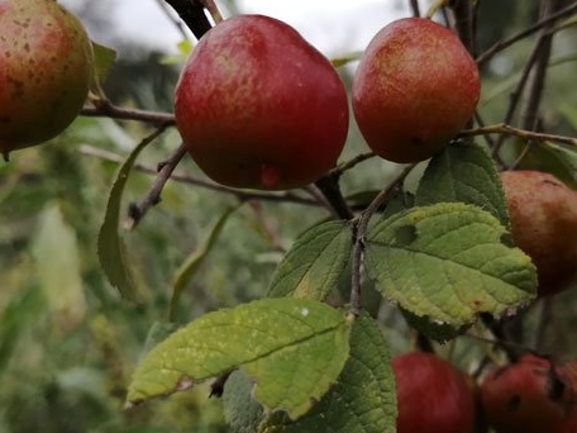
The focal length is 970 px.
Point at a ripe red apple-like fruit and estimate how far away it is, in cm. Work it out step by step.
Pixel: (261, 105)
Edges: (200, 39), (322, 174)
Apparent span = sqrt((322 - 200)^2 + (174 - 39)^2) = 182 px
True span ≈ 3.4 cm
Distance from the camera = focal length * true span / apparent span = 970 * 3.4 / 182 = 18.1 cm
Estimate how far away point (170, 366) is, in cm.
16.3
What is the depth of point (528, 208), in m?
0.21
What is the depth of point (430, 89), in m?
0.20
